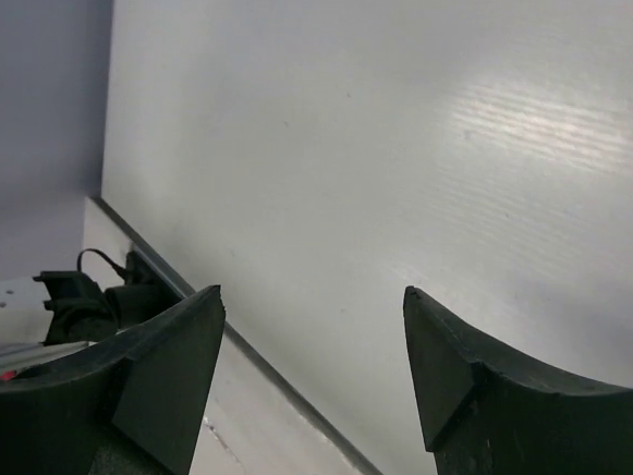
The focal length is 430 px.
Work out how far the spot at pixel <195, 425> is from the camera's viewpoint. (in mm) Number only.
120
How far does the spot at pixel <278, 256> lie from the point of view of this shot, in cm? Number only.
42.4
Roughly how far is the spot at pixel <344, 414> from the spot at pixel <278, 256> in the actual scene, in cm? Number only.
15.9
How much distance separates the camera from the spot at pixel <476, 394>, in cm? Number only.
7.3
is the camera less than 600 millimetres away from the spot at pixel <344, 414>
Yes
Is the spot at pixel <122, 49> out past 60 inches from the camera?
No
